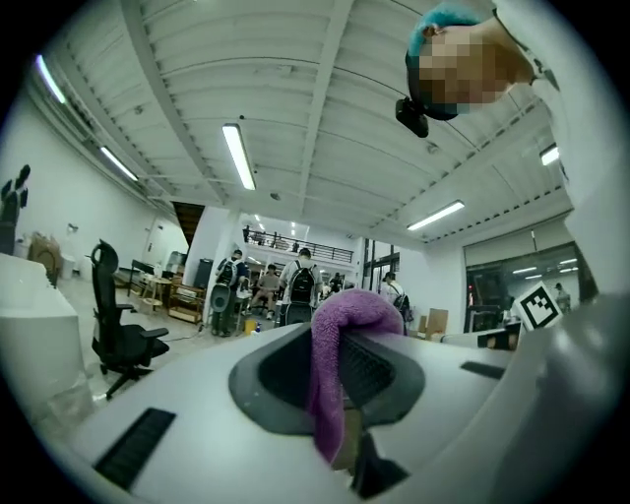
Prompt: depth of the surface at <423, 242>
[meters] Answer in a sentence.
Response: The surface at <423, 242> sits 4.022 meters from the camera.

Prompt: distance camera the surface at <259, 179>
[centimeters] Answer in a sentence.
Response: The camera sees the surface at <259, 179> at a depth of 249.0 centimeters.

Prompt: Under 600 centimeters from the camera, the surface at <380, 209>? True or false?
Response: true

